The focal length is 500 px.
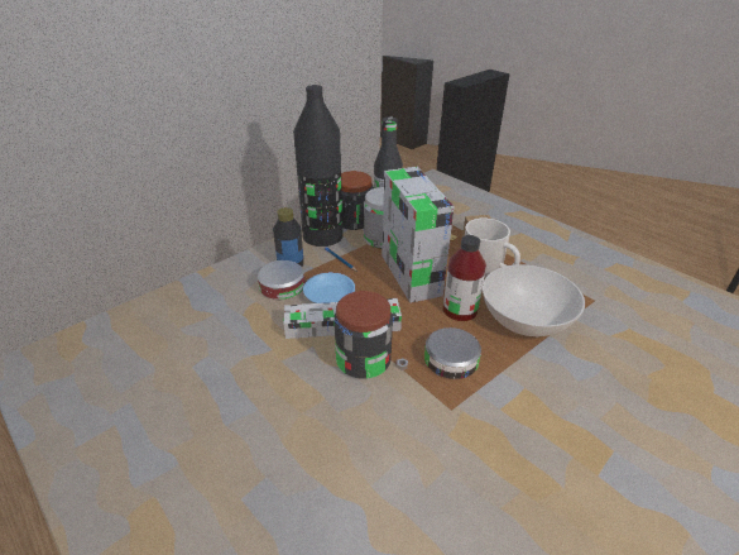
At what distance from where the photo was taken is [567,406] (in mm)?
713

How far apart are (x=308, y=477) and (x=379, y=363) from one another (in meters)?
0.192

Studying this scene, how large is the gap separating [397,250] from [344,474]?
424mm

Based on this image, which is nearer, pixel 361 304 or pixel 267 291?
pixel 361 304

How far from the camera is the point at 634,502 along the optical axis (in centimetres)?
59.8

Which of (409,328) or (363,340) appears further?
(409,328)

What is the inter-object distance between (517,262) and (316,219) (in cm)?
40.0

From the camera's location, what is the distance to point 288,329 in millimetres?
807

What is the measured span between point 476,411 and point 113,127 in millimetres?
845

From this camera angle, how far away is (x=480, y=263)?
0.801 metres

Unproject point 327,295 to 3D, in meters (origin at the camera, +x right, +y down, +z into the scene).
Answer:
(-0.077, 0.033, 0.907)

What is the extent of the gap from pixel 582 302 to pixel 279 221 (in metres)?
0.546

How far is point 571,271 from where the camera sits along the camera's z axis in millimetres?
979

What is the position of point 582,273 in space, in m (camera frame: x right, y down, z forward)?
(0.416, -0.007, 0.972)

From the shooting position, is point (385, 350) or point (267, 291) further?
point (267, 291)

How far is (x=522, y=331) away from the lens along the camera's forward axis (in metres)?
0.790

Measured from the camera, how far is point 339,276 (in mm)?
933

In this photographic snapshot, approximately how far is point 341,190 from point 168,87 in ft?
1.317

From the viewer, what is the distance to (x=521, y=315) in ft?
2.840

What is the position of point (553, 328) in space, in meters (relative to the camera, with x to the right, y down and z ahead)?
(0.284, 0.078, 0.767)

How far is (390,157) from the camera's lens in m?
1.016
